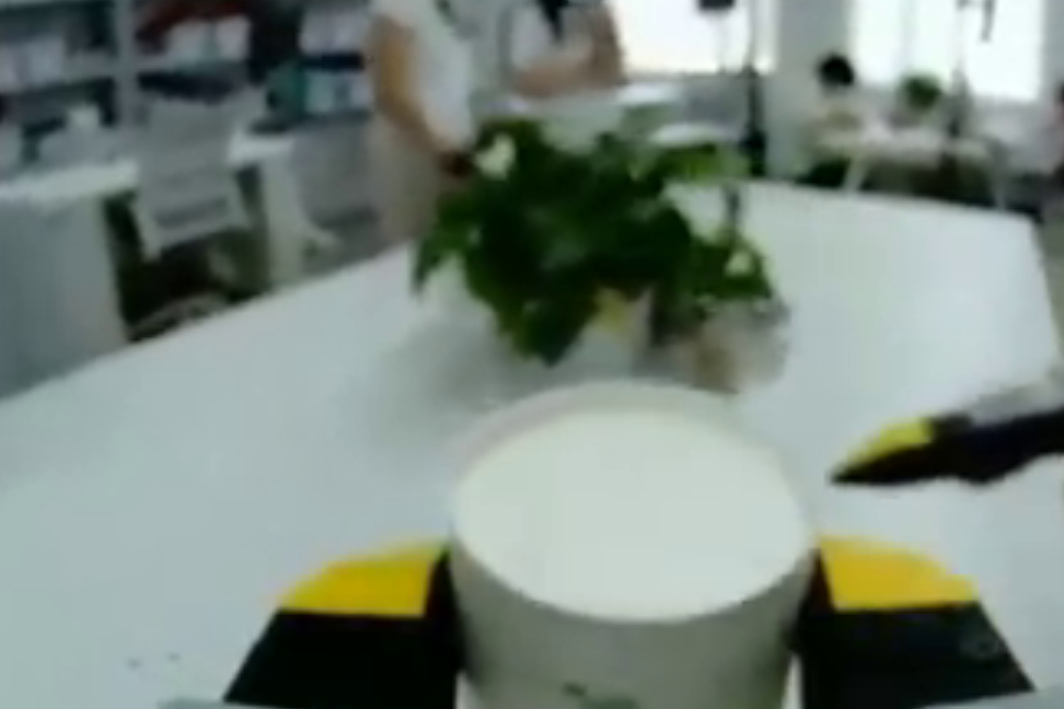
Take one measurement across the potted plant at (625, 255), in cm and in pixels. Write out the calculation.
Actual size ~ 38.9 cm
Opposite edges: (432, 228), (771, 276)
Size in pixels = sqrt((771 - 432)**2 + (276 - 228)**2) = 342 px
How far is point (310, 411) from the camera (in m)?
0.745
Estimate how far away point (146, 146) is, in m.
2.351
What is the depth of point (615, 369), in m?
0.812
